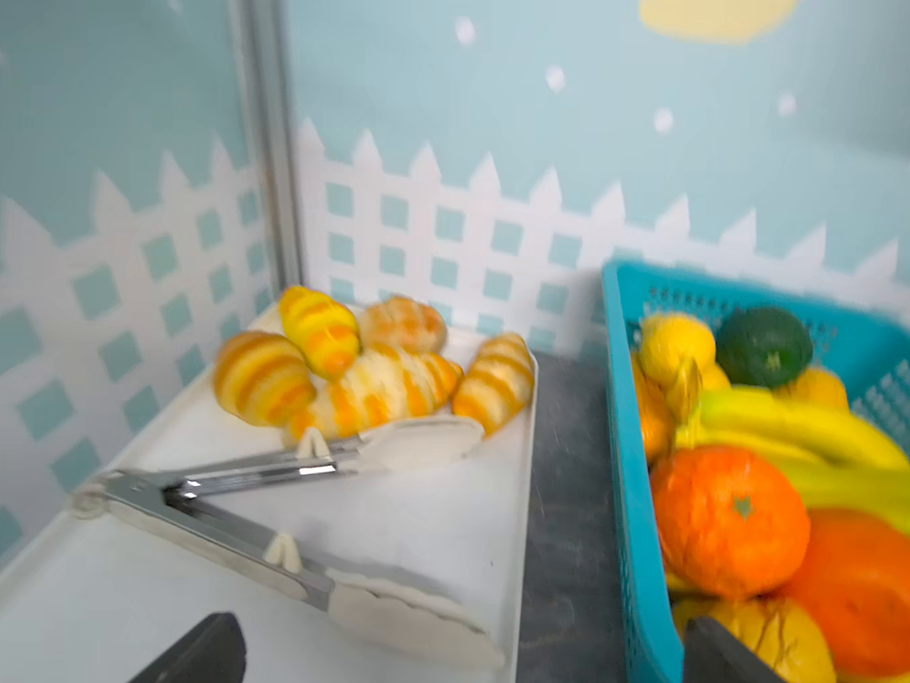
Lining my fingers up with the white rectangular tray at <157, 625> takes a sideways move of 154 millimeters to the left.
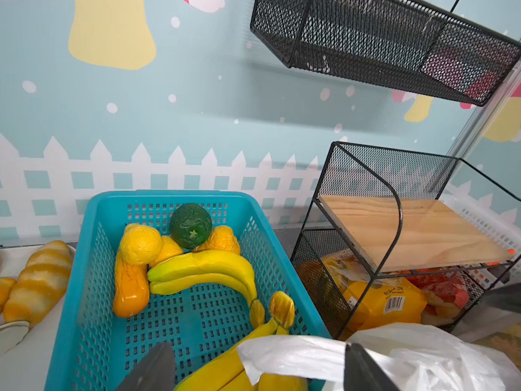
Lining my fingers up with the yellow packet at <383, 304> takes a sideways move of 178 millimeters to the right.
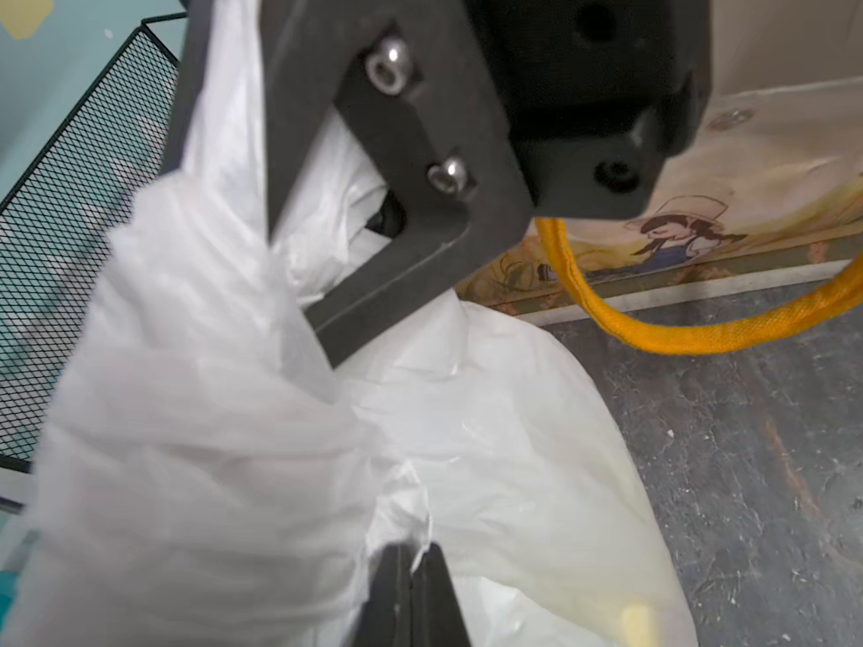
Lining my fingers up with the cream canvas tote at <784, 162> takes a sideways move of 161 millimeters to the right.
